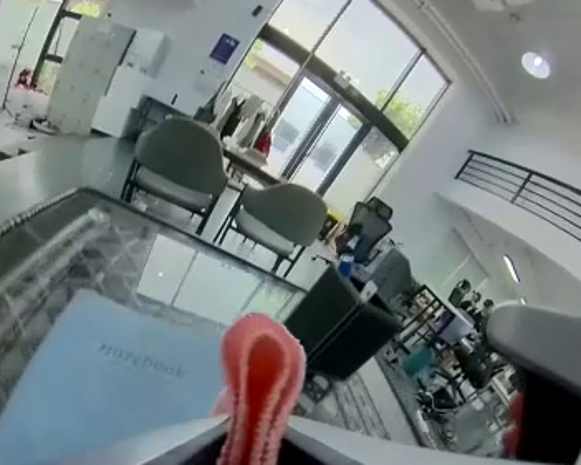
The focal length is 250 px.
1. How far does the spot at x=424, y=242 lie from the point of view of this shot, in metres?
5.886 metres.
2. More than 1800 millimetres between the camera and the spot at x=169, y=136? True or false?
False.
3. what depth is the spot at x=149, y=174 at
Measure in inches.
46.8 inches.
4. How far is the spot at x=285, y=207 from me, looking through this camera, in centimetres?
125.0 centimetres.
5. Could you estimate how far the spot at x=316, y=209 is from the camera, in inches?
49.9 inches.
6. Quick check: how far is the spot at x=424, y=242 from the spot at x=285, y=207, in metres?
5.664 metres.
